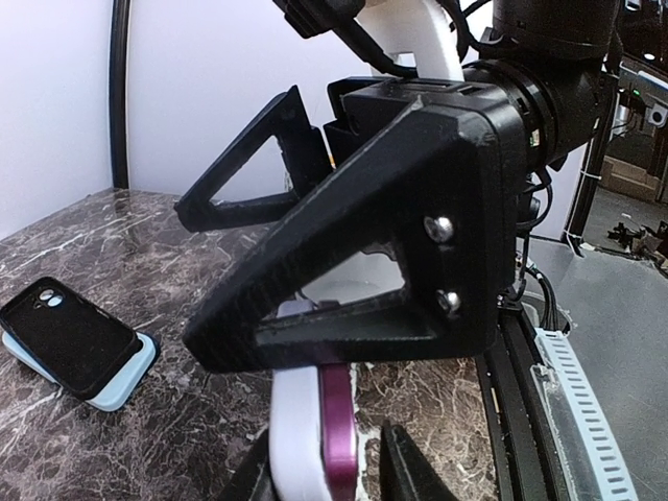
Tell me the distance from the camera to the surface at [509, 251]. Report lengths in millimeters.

The camera sees the surface at [509, 251] at a depth of 75mm.

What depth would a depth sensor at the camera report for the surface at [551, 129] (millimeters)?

Looking through the camera, the surface at [551, 129] is about 121mm away.

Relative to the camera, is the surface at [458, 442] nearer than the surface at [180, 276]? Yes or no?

yes

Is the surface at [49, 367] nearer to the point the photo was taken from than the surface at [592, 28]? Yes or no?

no

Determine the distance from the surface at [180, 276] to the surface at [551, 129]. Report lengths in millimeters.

The real-world distance between the surface at [180, 276] and the surface at [551, 129] is approximately 395mm.

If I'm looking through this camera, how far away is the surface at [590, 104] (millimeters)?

Relative to the camera, the surface at [590, 104] sits at a depth of 125mm.

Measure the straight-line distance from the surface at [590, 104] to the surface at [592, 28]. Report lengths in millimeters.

The straight-line distance between the surface at [590, 104] and the surface at [592, 28] is 42mm.

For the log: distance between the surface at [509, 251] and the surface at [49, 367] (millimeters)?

As the crow flies, the surface at [509, 251] to the surface at [49, 367] is 303mm.

